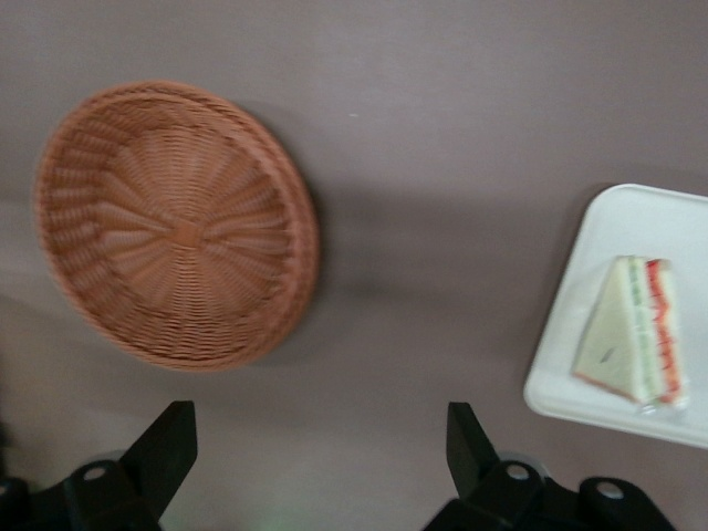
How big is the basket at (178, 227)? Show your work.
True size ≈ 29.0 cm
Edges: (72, 112), (281, 338)
Size in pixels = sqrt((281 - 72)^2 + (338 - 112)^2) = 308 px
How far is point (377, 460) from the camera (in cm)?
54.8
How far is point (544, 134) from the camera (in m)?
0.406
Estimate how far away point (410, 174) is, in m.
0.431
